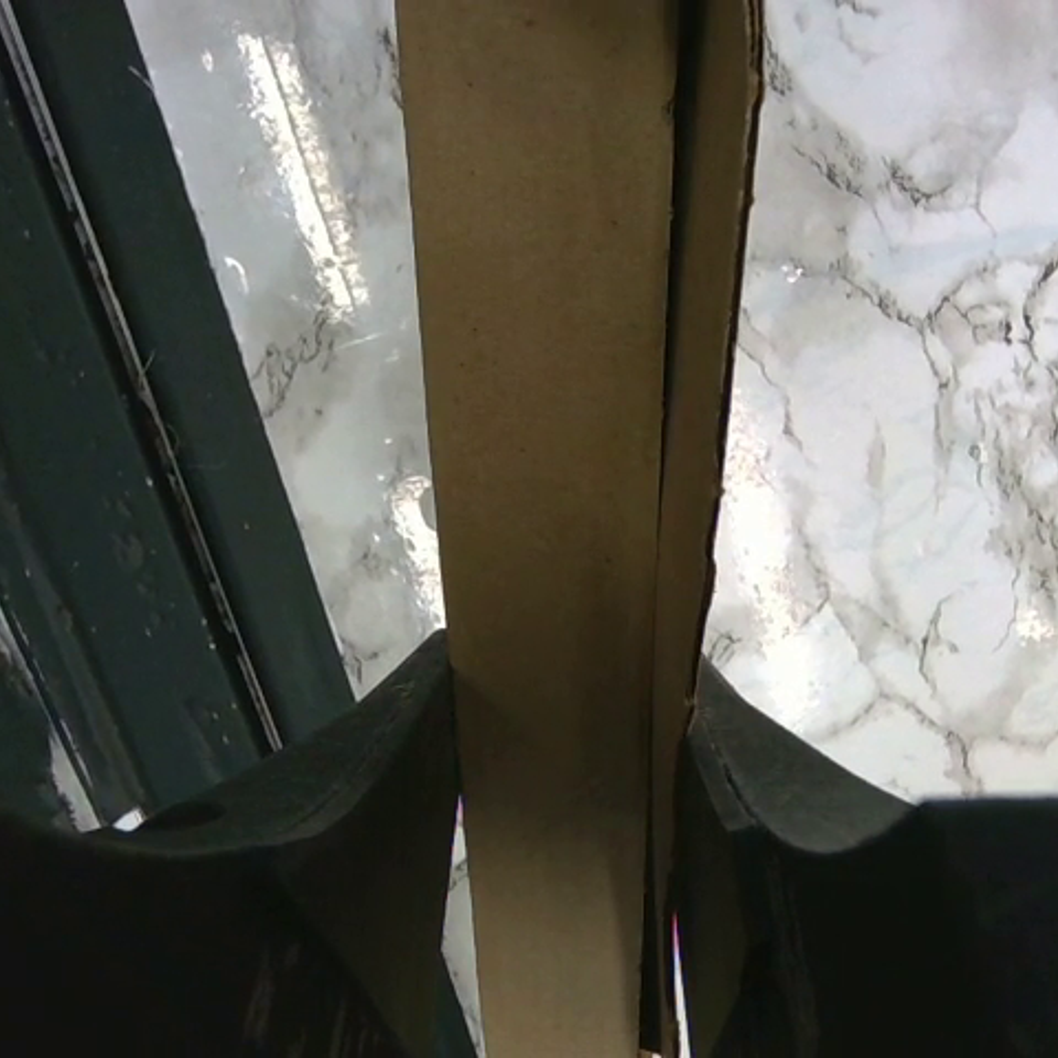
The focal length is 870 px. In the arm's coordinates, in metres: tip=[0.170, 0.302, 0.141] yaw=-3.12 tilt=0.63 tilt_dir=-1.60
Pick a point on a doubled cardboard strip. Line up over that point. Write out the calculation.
Doubled cardboard strip: at (538, 133)
Spot straight below the gripper: (561, 647)
Offset right in the image ≈ 0.000 m
Offset up in the image ≈ 0.074 m
Image right, in the arm's axes = (cos(yaw), sin(yaw)) = (cos(-3.12), sin(-3.12)) = (-1.000, -0.022)
Image up, in the arm's axes = (-sin(yaw), cos(yaw)) = (0.022, -1.000)
Move = offset right · image right + offset up · image up = 0.000 · (-1.000, -0.022) + 0.074 · (0.022, -1.000) = (0.002, -0.074) m
Target = tip + move = (0.170, 0.302) + (0.002, -0.074) = (0.172, 0.228) m
Distance to move = √(0.002² + (-0.074)²) = 0.074 m
Lined up before moving (within 0.02 m)? 0.074 ≥ 0.02, so no
